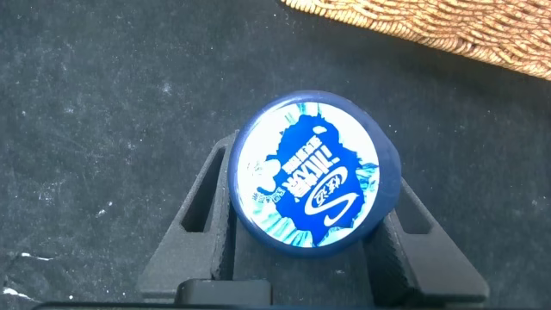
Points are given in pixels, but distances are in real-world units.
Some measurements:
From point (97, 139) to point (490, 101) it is 0.231 m.
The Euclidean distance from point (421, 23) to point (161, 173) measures 0.166 m.
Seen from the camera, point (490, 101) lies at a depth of 0.170 m.
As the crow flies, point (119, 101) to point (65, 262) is 0.089 m.
